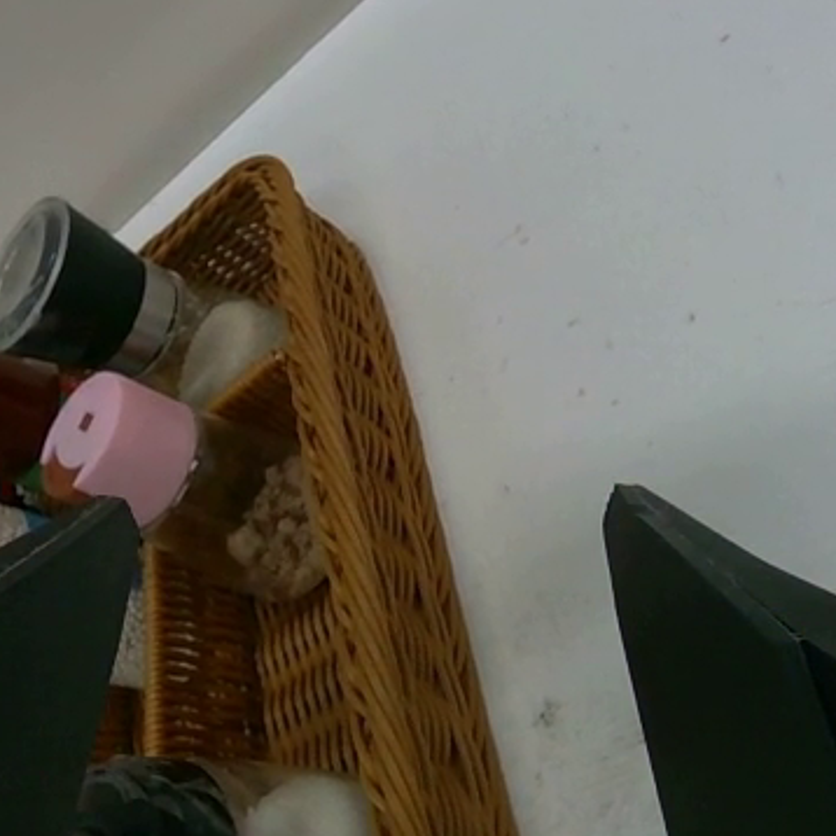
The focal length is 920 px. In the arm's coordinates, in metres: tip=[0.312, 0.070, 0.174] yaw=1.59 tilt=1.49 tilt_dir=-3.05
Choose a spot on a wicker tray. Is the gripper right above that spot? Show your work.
Wicker tray: at (288, 699)
Where the gripper would land: (768, 698)
Gap right in the image: about -0.176 m
Gap up in the image: about 0.031 m
Image right, in the arm's axes = (cos(yaw), sin(yaw)) = (cos(1.59), sin(1.59)) = (-0.019, 1.000)
Image up, in the arm's axes = (-sin(yaw), cos(yaw)) = (-1.000, -0.019)
Move = gap right * image right + gap up * image up = -0.176 * (-0.019, 1.000) + 0.031 * (-1.000, -0.019) = (-0.028, -0.177) m
Target = tip + move = (0.312, 0.070) + (-0.028, -0.177) = (0.284, -0.107) m
Length of the move = sqrt((-0.028)^2 + (-0.177)^2) = 0.179 m
Lined up (within 0.02 m)? 0.179 >= 0.02, so no
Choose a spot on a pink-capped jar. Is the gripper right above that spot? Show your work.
Pink-capped jar: at (211, 486)
Where the gripper would land: (768, 698)
Gap right in the image: about -0.148 m
Gap up in the image: about 0.087 m
Image right, in the arm's axes = (cos(yaw), sin(yaw)) = (cos(1.59), sin(1.59)) = (-0.019, 1.000)
Image up, in the arm's axes = (-sin(yaw), cos(yaw)) = (-1.000, -0.019)
Move = gap right * image right + gap up * image up = -0.148 * (-0.019, 1.000) + 0.087 * (-1.000, -0.019) = (-0.084, -0.150) m
Target = tip + move = (0.312, 0.070) + (-0.084, -0.150) = (0.228, -0.080) m
Length of the move = sqrt((-0.084)^2 + (-0.150)^2) = 0.172 m
Lined up (within 0.02 m)? 0.172 >= 0.02, so no
